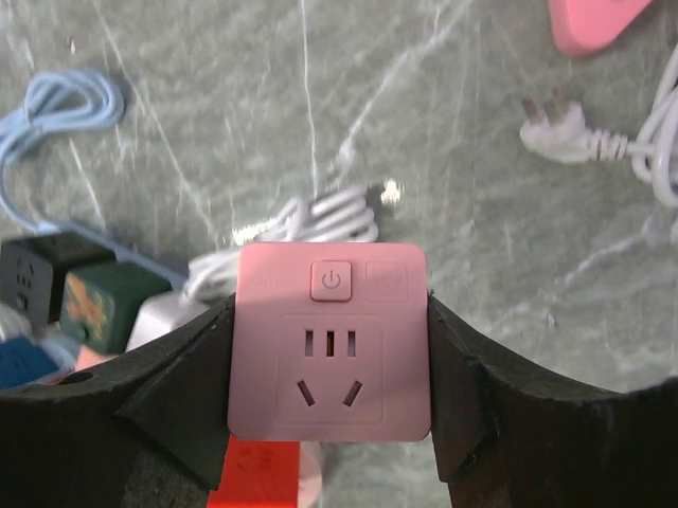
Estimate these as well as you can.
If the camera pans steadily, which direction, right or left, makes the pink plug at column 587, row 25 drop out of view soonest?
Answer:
left
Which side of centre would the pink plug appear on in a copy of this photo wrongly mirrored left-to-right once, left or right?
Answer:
left
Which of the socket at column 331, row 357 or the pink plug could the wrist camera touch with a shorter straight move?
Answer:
the socket
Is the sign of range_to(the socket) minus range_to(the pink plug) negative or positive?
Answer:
negative
